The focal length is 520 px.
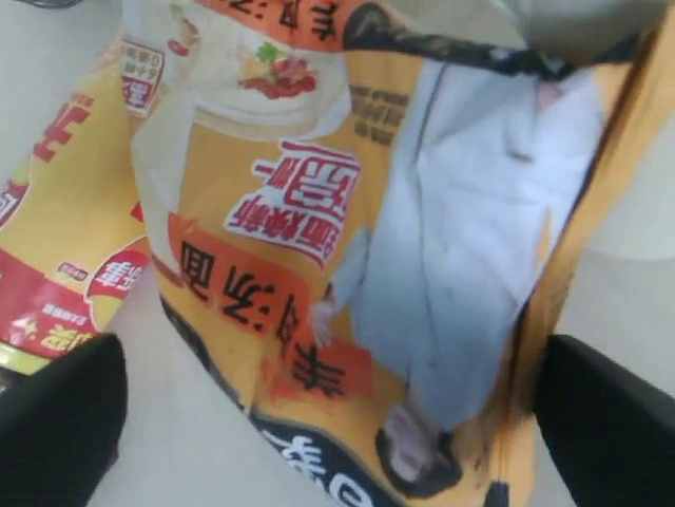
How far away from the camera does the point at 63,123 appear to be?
0.686 feet

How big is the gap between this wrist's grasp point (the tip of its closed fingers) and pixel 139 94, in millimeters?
98

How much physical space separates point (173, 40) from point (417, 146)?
8.7cm

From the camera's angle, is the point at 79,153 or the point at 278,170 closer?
the point at 278,170

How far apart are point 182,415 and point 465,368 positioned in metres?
0.15

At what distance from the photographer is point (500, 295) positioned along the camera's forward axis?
9.3 cm

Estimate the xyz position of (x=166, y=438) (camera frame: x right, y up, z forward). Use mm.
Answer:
(-69, -85, 214)

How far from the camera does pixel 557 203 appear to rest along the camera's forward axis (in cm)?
8.8

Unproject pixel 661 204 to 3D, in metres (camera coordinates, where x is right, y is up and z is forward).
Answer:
(0.097, 0.008, 0.157)

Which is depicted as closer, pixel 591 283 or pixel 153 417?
pixel 591 283

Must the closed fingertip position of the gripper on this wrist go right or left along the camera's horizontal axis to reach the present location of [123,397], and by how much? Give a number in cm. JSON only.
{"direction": "left", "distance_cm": 4.9}

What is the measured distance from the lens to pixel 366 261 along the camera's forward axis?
0.11 metres

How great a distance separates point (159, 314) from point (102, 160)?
76 mm

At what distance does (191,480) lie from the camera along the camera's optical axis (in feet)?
0.67

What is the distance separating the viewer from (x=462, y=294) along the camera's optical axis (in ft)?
0.31

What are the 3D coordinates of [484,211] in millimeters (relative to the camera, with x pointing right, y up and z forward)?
(26, 3, 92)

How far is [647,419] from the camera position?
8.4 cm

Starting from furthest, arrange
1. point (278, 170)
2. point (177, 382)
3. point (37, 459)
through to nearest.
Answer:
point (177, 382) → point (278, 170) → point (37, 459)

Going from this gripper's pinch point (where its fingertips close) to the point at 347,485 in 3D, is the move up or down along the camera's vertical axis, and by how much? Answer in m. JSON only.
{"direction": "down", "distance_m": 0.026}

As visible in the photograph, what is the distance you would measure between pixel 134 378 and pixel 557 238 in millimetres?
200

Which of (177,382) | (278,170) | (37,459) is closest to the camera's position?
(37,459)

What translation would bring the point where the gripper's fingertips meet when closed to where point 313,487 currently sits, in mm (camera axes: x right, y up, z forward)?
(-7, -59, 65)

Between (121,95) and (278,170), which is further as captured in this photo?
(121,95)

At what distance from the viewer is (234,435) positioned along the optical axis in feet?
0.67

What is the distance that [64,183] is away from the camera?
0.654 ft
